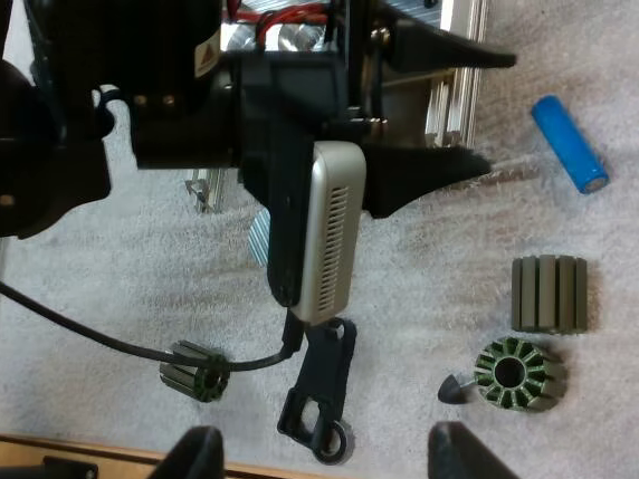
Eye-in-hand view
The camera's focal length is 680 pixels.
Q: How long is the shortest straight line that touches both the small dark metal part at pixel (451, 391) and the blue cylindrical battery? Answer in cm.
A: 13.1
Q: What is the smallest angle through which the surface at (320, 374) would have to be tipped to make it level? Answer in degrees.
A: 6
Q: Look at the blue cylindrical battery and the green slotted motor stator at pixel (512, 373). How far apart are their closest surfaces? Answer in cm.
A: 9.3
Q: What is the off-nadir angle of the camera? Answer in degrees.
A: 37
